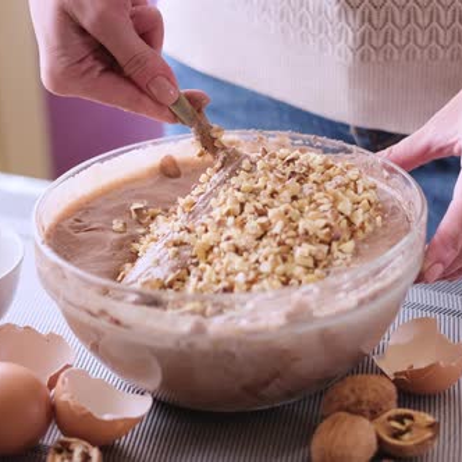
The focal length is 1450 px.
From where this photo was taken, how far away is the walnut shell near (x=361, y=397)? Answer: 75.9 cm.
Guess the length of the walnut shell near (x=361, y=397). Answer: 3.9 cm.
